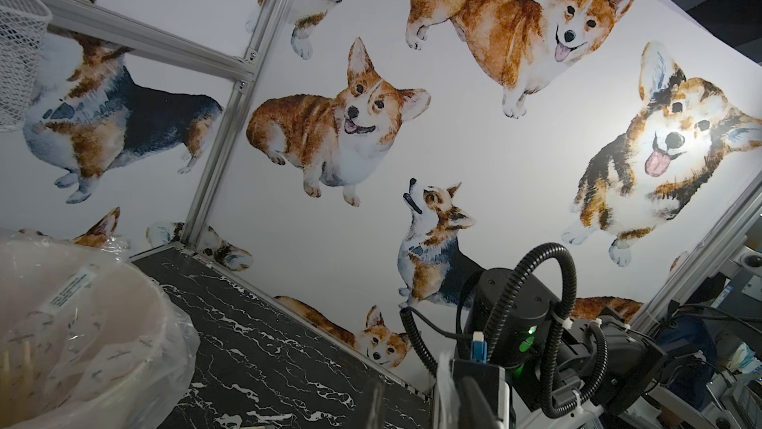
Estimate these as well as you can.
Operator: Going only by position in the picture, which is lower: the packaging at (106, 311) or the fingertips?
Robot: the fingertips
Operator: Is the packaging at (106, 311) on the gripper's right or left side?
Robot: left
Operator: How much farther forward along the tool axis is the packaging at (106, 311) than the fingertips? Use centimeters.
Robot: 16.9 cm
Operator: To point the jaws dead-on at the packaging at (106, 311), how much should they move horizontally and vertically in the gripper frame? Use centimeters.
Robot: left by 30.6 cm / down by 12.2 cm
